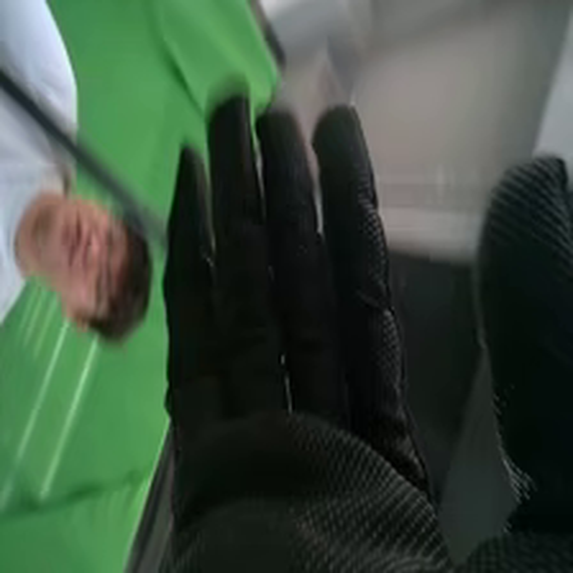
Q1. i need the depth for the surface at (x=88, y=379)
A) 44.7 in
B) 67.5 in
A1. A) 44.7 in

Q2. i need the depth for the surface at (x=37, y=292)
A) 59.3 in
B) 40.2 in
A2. B) 40.2 in

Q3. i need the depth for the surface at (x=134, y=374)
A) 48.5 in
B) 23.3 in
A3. A) 48.5 in

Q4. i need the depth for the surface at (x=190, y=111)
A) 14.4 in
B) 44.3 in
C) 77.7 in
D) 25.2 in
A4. B) 44.3 in

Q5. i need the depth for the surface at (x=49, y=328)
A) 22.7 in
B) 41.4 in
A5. B) 41.4 in

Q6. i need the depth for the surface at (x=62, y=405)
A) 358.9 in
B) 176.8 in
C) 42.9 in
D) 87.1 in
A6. C) 42.9 in

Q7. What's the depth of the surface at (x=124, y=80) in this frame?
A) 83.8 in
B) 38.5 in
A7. B) 38.5 in

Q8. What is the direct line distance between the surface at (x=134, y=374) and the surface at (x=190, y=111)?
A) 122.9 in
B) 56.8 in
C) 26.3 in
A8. C) 26.3 in

